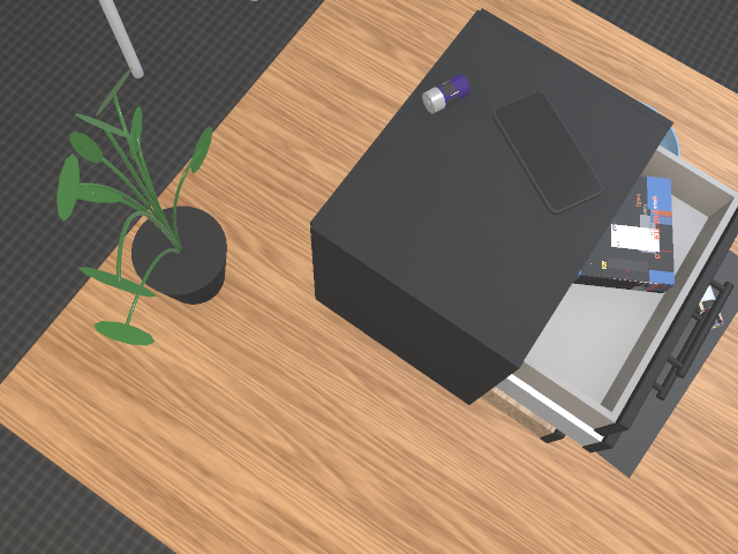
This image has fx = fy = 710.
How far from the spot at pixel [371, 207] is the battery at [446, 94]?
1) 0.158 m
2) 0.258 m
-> 1)
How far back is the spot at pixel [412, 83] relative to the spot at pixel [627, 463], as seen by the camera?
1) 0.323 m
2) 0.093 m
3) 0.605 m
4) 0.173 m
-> 4)
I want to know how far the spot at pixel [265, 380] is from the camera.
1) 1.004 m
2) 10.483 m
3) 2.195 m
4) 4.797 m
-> 1)
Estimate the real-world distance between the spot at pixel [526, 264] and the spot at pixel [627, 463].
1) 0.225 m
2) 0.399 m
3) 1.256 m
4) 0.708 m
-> 2)
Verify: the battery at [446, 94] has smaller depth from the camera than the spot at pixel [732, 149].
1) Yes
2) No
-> 1)
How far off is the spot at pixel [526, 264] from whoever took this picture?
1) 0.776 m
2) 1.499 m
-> 1)
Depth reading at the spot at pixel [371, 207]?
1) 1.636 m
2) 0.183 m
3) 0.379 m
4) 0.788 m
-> 4)
